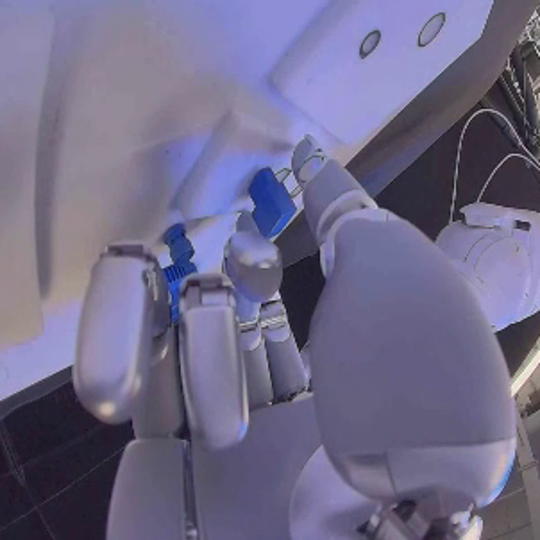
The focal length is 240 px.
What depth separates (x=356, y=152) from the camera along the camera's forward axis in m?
0.221

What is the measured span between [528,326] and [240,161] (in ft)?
4.910

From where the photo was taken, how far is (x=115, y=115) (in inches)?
2.38

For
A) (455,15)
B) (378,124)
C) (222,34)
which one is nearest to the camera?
(222,34)

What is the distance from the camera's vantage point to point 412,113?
0.214 metres

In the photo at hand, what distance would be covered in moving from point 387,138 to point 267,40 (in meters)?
0.226

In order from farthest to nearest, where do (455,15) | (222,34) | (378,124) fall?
(378,124), (455,15), (222,34)

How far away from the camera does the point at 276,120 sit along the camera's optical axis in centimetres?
10.9

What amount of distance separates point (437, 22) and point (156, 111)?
144mm

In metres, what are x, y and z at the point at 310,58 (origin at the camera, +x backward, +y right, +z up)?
(-0.078, 0.013, 0.066)

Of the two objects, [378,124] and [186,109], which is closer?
[186,109]

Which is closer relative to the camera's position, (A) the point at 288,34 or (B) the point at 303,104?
(A) the point at 288,34

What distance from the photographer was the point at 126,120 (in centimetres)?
6.4

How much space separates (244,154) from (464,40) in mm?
191

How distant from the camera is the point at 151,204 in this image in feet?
0.349

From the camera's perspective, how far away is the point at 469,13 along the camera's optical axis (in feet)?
0.275

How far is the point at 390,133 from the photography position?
0.759 feet

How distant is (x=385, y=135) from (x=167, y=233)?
22.9 centimetres

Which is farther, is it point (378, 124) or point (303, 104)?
point (378, 124)

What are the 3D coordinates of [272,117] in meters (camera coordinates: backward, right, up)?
(-0.106, 0.000, 0.058)

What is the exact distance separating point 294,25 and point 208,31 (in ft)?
0.106

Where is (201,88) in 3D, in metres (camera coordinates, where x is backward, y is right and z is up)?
(-0.073, -0.025, 0.049)

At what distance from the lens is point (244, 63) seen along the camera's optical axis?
0.241 ft
